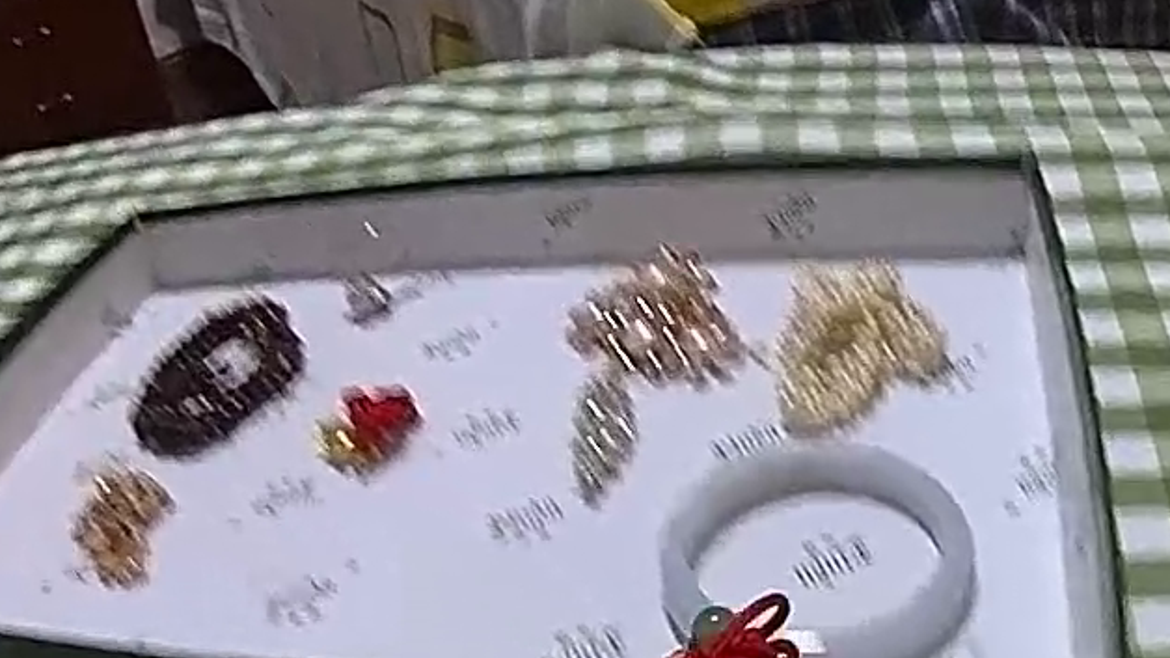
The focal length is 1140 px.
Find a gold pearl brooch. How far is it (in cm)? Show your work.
Pixel: (859, 334)
Edge pixels: (774, 359), (945, 333)
Apparent size = √((945 − 774)² + (359 − 333)²) = 173 px
Actual size ≈ 4.7 cm
Distance = focal length × actual size / apparent size = 1140 × 4.7 / 173 = 31.0 cm
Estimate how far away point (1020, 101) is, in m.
0.490
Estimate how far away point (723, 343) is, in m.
0.318
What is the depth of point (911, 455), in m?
0.276
